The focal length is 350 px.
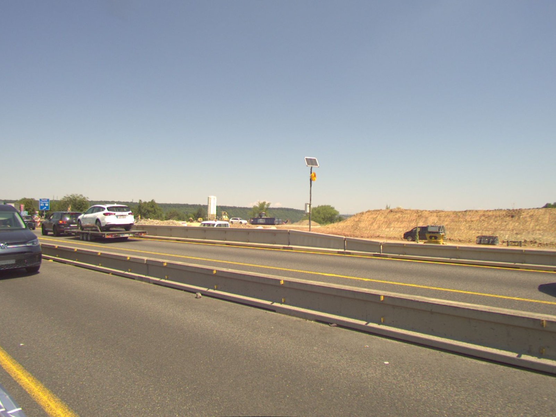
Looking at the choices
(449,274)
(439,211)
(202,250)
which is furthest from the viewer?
(439,211)

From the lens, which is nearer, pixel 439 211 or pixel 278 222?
pixel 439 211

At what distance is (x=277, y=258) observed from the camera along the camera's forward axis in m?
11.5

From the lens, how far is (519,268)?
910cm

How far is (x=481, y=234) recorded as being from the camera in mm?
46493

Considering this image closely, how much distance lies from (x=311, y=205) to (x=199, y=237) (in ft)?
21.0

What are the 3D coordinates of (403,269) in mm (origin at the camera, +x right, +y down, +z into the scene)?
(3147, 1495, 8854)

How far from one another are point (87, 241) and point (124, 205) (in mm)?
2989

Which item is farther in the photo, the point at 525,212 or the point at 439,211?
the point at 439,211

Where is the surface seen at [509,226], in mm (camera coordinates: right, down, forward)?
(29345, 2235, 45553)

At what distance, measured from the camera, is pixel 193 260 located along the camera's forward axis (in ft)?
35.2

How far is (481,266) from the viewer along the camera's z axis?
9.37 m

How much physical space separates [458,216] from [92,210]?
49113 millimetres

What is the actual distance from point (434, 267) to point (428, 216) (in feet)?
162

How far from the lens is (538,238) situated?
4145cm

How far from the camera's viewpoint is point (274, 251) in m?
13.4

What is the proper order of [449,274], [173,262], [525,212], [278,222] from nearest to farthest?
[449,274] → [173,262] → [525,212] → [278,222]

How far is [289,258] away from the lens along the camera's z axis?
11283 millimetres

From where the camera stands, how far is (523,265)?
915 centimetres

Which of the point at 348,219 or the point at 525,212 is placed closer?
the point at 525,212

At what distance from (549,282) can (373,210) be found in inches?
2182

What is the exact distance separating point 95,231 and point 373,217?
162 feet

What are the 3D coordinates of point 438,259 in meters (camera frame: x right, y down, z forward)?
(4.66, 1.45, 10.33)
